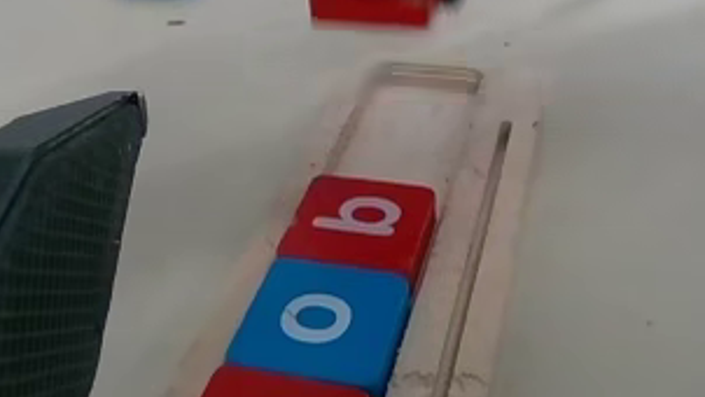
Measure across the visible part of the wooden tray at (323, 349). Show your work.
True size ~ 6.0 cm
Edges: (205, 326), (491, 382)
Size in pixels = sqrt((491 - 205)**2 + (382 - 326)**2) = 291 px
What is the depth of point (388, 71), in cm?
27.5
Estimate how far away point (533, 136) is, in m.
0.248
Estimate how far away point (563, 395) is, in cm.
17.7
